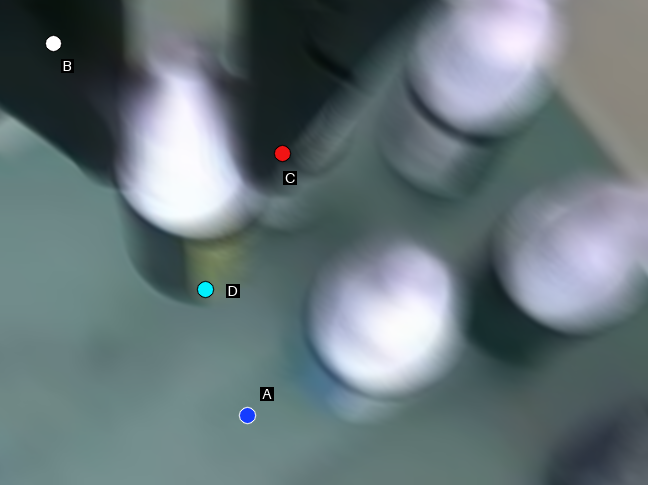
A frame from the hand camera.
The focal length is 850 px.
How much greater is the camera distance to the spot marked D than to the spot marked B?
60 millimeters behind.
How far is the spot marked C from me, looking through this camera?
Approximately 94 millimeters.
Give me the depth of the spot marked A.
It's about 140 millimeters away.
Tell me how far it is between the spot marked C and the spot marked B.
Roughly 30 millimeters.
